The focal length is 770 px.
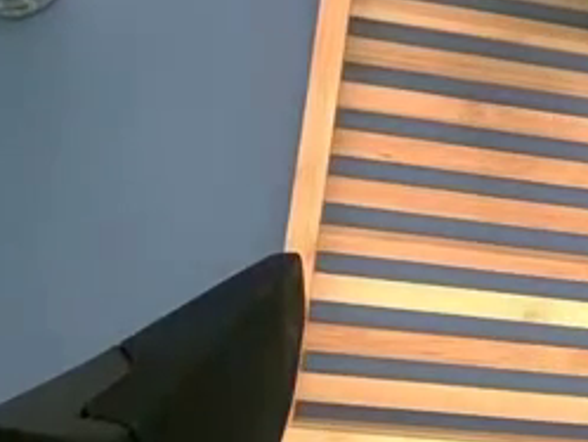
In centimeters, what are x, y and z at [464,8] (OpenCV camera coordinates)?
(9.9, -12.6, 44.0)

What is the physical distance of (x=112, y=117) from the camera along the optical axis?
45.1 cm

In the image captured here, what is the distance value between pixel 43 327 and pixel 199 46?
0.170m

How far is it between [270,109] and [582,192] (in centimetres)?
18.7

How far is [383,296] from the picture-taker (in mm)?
433

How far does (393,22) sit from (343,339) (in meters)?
0.182

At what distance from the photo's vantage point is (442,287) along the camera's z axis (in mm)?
432

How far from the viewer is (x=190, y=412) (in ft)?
0.257

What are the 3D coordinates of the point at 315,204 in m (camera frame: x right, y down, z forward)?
(0.013, -0.009, 0.426)

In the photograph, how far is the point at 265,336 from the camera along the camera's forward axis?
3.73 inches

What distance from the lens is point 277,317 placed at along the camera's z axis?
97mm

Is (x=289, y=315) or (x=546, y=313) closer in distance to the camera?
(x=289, y=315)

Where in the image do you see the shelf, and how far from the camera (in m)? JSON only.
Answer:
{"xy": [513, 242], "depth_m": 0.433}

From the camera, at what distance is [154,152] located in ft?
1.473

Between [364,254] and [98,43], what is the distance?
0.187 m

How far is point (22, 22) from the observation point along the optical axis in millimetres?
458

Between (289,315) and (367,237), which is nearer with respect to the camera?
(289,315)
